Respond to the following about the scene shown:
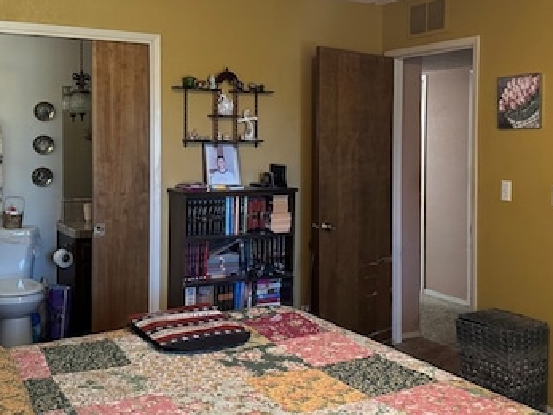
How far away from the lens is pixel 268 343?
254 cm

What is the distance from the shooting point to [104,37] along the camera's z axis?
12.6 feet

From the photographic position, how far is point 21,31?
11.9ft

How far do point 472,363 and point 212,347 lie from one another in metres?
1.85

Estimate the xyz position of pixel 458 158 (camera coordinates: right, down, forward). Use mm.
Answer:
(1654, -445, 5975)

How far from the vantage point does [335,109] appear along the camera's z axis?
14.1 feet

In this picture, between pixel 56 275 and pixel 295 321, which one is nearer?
pixel 295 321

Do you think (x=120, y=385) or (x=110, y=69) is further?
(x=110, y=69)

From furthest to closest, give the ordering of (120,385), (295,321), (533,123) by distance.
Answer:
(533,123) > (295,321) > (120,385)

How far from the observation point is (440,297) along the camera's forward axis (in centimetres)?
620

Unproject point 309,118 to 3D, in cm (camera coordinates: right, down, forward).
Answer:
(23, -61, 455)

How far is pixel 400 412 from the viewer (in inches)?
75.2

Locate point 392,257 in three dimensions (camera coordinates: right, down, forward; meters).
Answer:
(0.84, 0.36, 4.79)

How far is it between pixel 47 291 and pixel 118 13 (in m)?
2.02

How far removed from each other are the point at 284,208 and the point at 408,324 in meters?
1.54

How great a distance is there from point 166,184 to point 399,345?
2.06m

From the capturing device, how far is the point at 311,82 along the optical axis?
453 cm

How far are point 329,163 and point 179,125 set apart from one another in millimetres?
991

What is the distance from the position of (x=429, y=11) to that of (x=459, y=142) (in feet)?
6.17

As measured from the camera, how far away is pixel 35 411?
6.29 ft

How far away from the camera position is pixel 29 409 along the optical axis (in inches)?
75.9

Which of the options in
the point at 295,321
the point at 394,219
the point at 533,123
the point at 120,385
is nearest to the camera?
the point at 120,385

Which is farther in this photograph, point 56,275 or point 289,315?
point 56,275
